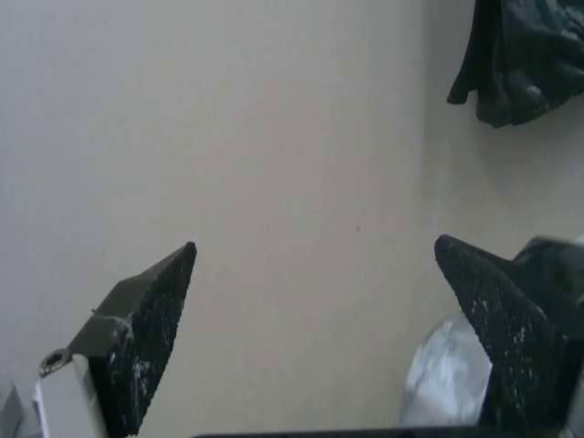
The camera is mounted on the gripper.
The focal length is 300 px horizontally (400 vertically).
Query: Camera-to-spot at pixel x=136, y=111 range? Measure in cm.
Result: 37.4 cm
Query: Does the gap between the lens and the spot at pixel x=317, y=387 exceed 30 cm? Answer yes or no.
Result: yes
Query: Quick one: depth of the spot at pixel x=421, y=146? Measure in cm.
Result: 37.0 cm
